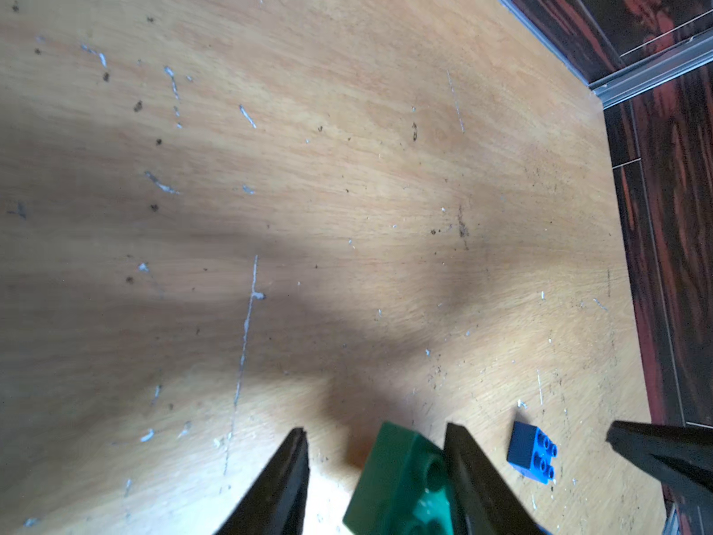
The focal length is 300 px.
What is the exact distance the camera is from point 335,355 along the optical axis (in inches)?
6.22

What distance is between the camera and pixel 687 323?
0.495m

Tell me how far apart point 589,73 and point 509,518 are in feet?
2.371

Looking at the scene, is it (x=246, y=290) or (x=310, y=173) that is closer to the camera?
(x=246, y=290)

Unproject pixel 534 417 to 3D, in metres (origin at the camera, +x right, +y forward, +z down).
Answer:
(0.168, 0.272, 0.131)

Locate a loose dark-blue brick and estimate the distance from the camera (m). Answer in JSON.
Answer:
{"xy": [533, 452], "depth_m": 0.228}

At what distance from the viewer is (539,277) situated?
31.3cm

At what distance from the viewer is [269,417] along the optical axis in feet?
0.443

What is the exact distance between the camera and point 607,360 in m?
0.408

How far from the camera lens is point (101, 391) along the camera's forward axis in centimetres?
10.5

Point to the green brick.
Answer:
[396, 483]

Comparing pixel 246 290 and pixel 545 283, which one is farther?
pixel 545 283

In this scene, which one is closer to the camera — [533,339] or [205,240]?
[205,240]

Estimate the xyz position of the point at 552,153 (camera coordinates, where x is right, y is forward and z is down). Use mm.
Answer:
(256, 381, -139)

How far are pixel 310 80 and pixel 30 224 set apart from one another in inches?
5.28

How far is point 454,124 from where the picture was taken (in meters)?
0.251

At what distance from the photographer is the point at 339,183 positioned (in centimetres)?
17.3

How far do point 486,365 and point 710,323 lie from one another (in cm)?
54.6
